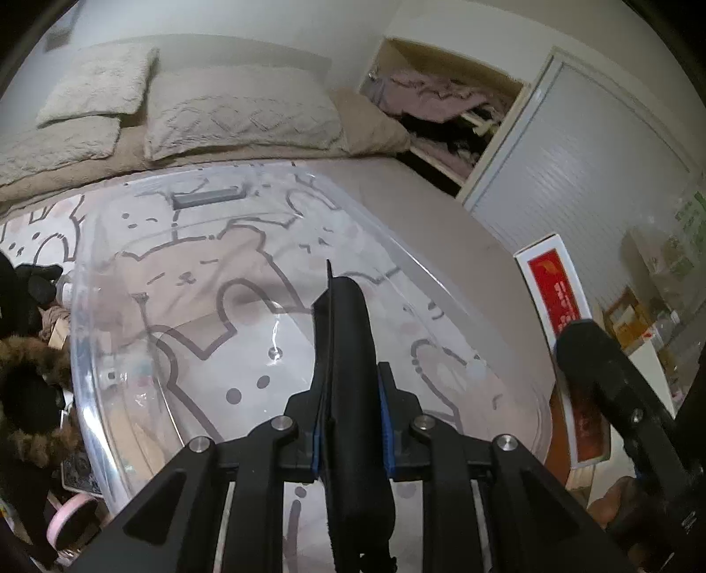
measured depth of point column 478, row 419 ... 384 millimetres
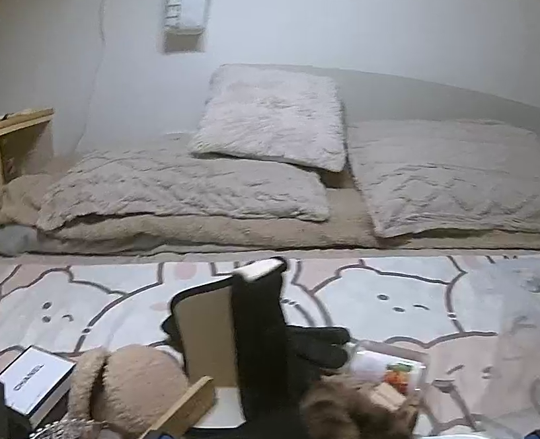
measured depth of point column 501, row 156 ... 1021 millimetres
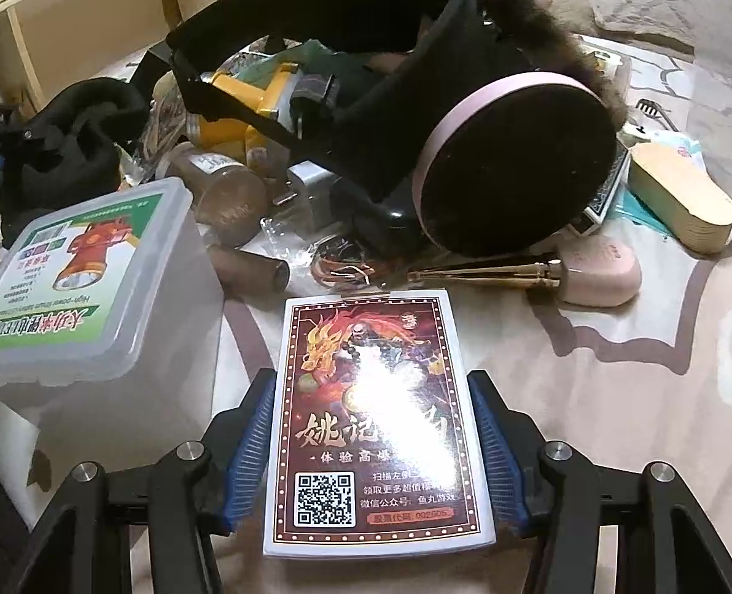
measured depth of point column 197, row 137 ... 199 millimetres
